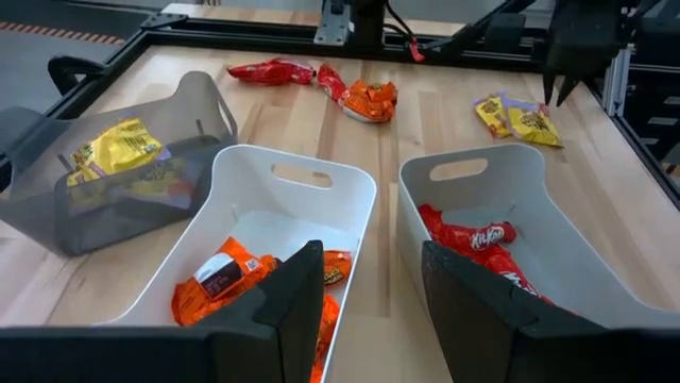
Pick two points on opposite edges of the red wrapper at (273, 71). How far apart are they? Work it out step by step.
Physical size ≈ 12.4 cm
Edge pixels: (227, 71), (313, 71)
Apparent size = 313 - 227 = 86 px
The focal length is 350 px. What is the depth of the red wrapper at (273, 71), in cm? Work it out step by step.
Distance = focal length × physical size / apparent size = 350 × 12.4 / 86 = 50.5 cm
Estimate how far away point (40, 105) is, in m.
1.882
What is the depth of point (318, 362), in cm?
23.0
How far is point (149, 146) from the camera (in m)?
0.352
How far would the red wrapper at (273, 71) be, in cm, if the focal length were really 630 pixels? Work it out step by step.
Distance = focal length × physical size / apparent size = 630 × 12.4 / 86 = 90.8 cm
